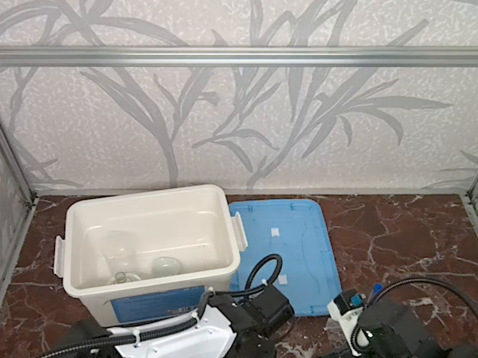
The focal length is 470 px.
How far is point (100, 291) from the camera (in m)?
0.85
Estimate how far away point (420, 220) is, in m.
1.19
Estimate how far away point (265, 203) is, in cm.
121.3
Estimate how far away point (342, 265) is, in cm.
109.6
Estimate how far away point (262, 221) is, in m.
1.18
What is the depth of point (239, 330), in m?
0.62
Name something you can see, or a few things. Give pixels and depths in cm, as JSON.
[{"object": "white plastic bin", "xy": [144, 255], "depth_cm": 112.7}, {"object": "glass petri dish", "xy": [167, 266], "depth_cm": 106.9}, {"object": "clear plastic beaker", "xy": [117, 249], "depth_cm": 101.8}]
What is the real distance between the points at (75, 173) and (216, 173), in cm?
37.1
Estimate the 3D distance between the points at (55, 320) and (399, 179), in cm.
93.1
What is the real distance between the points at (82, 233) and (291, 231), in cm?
49.0
